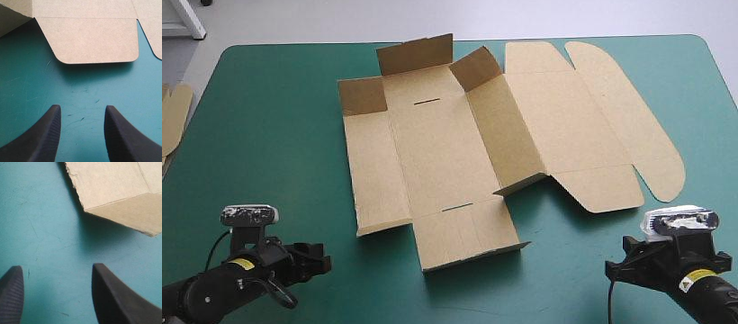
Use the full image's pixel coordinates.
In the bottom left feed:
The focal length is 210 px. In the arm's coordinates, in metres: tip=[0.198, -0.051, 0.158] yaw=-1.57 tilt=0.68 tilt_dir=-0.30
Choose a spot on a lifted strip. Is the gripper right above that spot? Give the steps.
Lifted strip: at (142, 211)
Going straight down, the gripper lands at: (35, 283)
Error right in the picture: about 0.093 m
Error up in the picture: about 0.062 m
Picture right, in the arm's axes = (cos(yaw), sin(yaw)) = (cos(-1.57), sin(-1.57)) = (0.001, -1.000)
Picture up, in the arm's axes = (-sin(yaw), cos(yaw)) = (1.000, 0.001)
Move = error right * picture right + error up * picture up = 0.093 * (0.001, -1.000) + 0.062 * (1.000, 0.001) = (0.062, -0.093) m
Goal = tip + move = (0.198, -0.051) + (0.062, -0.093) = (0.260, -0.144) m
Length of the move = sqrt(0.062^2 + (-0.093)^2) = 0.112 m
Lined up (within 0.02 m)? 0.112 >= 0.02, so no
